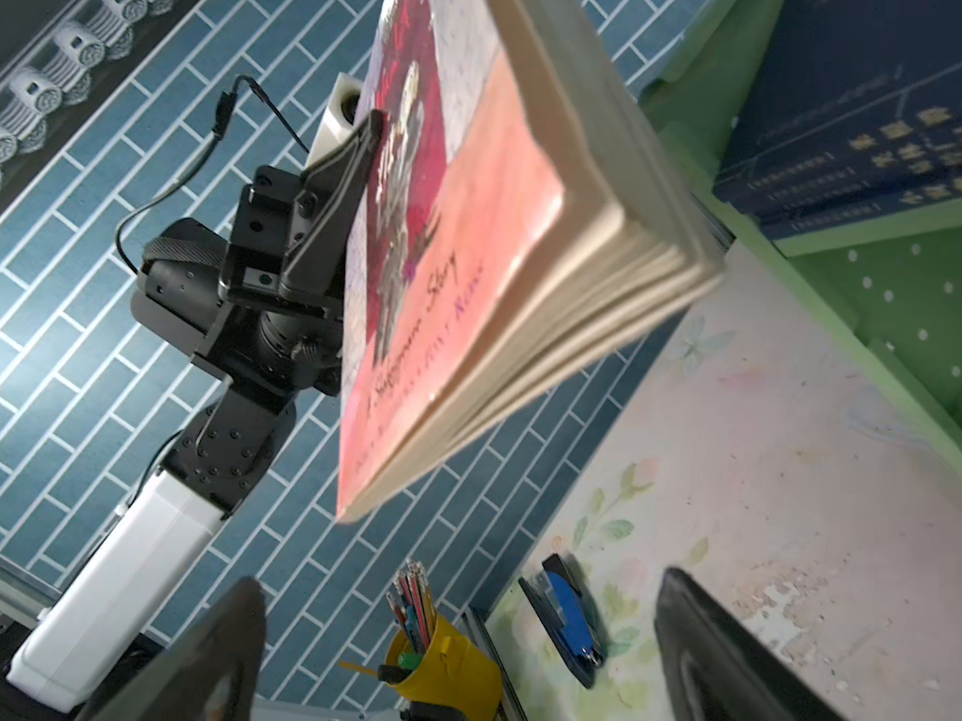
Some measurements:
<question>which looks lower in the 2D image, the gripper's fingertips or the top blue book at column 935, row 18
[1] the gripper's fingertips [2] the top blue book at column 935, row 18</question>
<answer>[1]</answer>
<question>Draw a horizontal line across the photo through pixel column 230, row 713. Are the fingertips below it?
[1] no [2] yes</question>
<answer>[1]</answer>
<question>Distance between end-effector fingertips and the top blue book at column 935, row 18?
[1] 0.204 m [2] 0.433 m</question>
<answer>[1]</answer>
